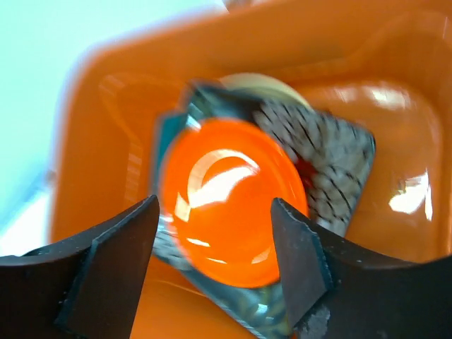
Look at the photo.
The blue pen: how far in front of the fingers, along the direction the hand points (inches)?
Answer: I can't see the blue pen here.
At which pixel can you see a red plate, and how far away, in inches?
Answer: (x=233, y=237), 9.9 in
